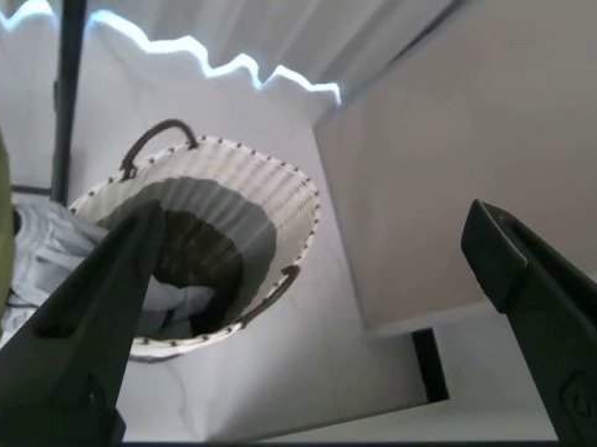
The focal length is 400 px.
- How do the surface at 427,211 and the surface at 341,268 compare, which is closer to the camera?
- The surface at 427,211.
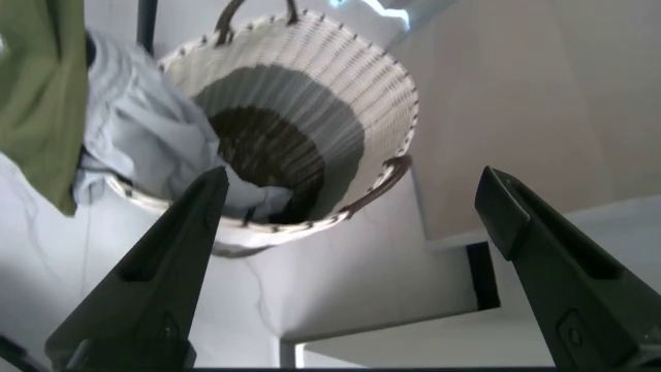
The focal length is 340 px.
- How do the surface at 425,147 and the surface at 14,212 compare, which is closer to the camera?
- The surface at 14,212.
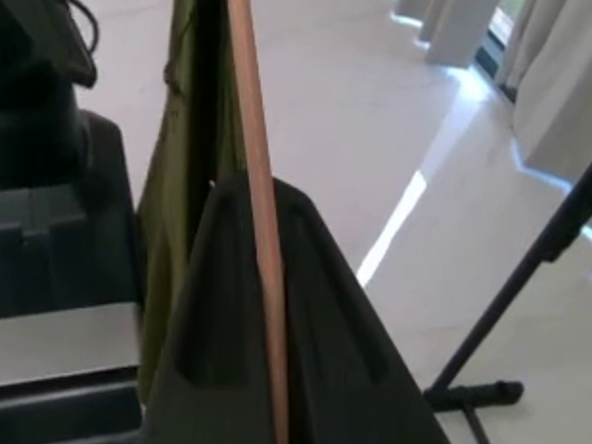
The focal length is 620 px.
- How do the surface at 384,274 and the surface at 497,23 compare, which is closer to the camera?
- The surface at 384,274.
